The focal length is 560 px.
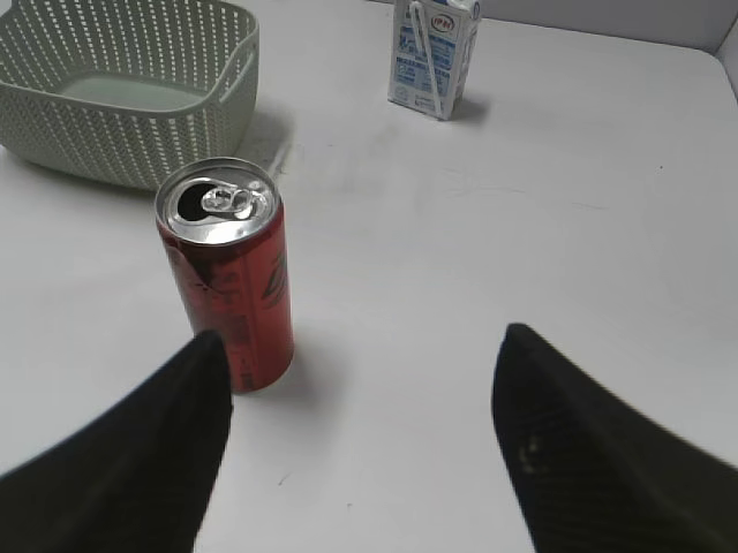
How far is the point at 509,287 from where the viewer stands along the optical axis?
0.394 metres

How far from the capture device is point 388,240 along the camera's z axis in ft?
1.368

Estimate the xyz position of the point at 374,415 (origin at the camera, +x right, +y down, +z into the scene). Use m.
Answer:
(0.002, 0.094, 0.333)

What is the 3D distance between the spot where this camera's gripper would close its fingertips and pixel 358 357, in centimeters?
23.9

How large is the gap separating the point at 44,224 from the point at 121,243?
6.2cm

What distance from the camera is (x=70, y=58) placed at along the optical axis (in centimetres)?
50.4

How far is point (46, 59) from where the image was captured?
0.491 metres

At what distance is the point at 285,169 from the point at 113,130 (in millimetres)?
128

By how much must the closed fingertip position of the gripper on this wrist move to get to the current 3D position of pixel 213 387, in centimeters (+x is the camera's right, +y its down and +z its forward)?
(-2.9, -0.1, -1.4)

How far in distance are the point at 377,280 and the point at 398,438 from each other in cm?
11.2

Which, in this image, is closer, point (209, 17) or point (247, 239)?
point (247, 239)

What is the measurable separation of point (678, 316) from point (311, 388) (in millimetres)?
249

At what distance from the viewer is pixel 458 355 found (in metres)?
0.359

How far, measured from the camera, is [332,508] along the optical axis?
300mm

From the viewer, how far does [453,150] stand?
48.1 cm

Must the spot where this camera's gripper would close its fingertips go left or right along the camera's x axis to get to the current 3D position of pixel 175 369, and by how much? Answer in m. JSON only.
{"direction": "left", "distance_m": 0.033}

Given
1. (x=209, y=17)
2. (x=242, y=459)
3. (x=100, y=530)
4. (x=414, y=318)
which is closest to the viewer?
(x=100, y=530)

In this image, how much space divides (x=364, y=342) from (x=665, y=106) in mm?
375

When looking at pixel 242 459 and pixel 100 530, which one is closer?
pixel 100 530

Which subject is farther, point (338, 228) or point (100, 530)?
point (338, 228)

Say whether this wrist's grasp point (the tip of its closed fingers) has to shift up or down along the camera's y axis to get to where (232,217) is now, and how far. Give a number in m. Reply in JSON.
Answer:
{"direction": "up", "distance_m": 0.042}

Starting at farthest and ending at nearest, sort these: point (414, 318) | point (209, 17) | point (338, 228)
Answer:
point (209, 17) → point (338, 228) → point (414, 318)

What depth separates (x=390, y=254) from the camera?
0.409 meters

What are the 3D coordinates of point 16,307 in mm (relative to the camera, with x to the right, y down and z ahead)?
(-231, 34, 372)

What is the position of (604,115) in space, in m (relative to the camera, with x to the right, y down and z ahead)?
(0.211, -0.127, 0.515)

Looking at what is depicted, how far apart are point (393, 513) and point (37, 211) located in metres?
0.334

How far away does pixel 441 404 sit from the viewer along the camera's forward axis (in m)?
0.338
